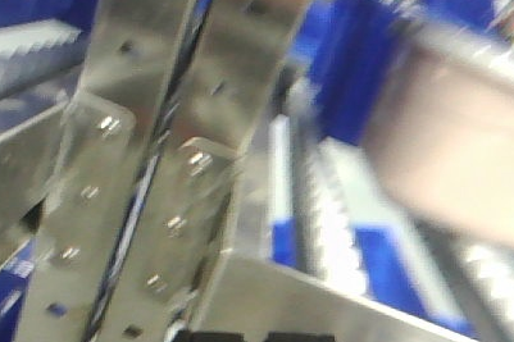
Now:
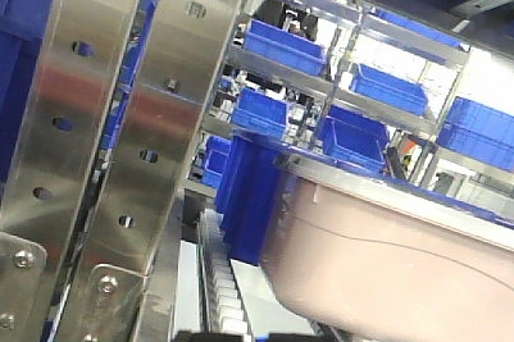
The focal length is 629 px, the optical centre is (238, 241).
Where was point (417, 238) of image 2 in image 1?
out of view
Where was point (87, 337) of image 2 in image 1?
[174, 221]
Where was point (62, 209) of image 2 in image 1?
[152, 70]
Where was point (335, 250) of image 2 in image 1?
[451, 138]
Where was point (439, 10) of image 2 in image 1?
out of view
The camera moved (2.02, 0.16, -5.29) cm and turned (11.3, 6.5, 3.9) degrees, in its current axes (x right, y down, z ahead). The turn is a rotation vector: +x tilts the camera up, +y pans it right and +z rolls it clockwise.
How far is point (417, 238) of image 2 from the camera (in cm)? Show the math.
Match in image 1: out of view, so can't triangulate
Depth: about 59.5 cm
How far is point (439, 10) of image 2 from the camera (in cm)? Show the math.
Match in image 1: out of view, so can't triangulate
Depth: about 98.5 cm
